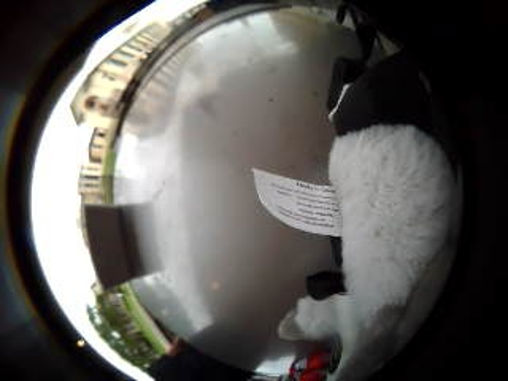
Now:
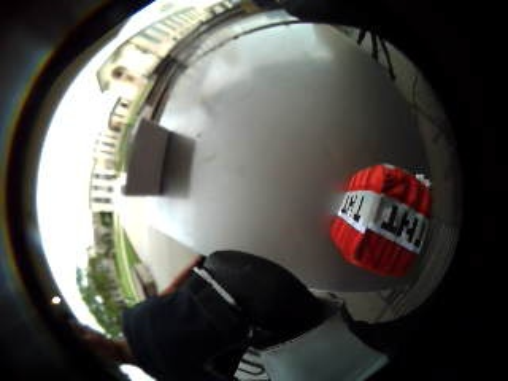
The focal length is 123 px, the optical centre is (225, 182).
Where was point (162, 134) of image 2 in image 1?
[111, 212]
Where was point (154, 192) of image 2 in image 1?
[125, 275]
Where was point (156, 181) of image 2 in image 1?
[122, 264]
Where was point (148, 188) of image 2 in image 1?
[117, 273]
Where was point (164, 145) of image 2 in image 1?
[117, 225]
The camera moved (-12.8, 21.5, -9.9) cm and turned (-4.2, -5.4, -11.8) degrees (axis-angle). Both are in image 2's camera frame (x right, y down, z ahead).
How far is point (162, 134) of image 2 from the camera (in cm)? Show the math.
Match in image 1: (111, 212)
Lens distortion: too large to triangulate
Depth ≈ 50.3 cm
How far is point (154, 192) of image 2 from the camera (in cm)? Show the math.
Match in image 1: (125, 275)
Lens distortion: too large to triangulate
Depth ≈ 47.3 cm
